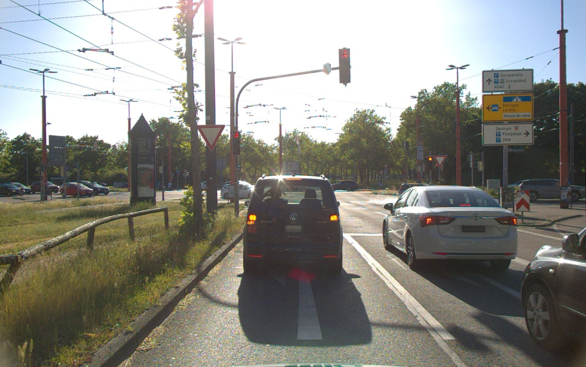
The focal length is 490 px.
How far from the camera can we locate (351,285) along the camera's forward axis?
7.49 m

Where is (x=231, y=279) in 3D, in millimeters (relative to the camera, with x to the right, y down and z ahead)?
(-1066, 1501, 7904)

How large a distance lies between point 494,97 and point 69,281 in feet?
69.4

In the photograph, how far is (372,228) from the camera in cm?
1671

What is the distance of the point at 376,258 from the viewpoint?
33.3 ft

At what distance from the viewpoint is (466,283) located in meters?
7.60

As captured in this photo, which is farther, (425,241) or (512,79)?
(512,79)

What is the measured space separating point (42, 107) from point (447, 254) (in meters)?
51.3

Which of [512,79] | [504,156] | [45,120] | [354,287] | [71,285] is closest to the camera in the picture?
[71,285]

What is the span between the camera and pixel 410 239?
9420mm

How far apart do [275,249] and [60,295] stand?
355 cm

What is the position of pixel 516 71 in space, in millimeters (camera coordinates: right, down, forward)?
(9868, -4676, 22228)

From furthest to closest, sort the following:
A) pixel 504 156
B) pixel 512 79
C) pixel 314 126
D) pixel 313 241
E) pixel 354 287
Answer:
pixel 504 156
pixel 314 126
pixel 512 79
pixel 313 241
pixel 354 287

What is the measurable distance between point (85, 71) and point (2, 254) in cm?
1972

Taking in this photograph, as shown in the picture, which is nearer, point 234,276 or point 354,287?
point 354,287

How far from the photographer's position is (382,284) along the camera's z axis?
7.53 meters

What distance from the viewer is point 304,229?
26.3ft

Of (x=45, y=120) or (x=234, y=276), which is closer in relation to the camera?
(x=234, y=276)

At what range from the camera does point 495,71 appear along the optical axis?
73.4 feet

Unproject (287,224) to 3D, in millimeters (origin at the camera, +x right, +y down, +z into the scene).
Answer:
(-173, 671, 8002)

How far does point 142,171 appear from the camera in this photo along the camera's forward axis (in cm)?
2976

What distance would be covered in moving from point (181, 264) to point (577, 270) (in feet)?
19.0

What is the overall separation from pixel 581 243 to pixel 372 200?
37.5 metres
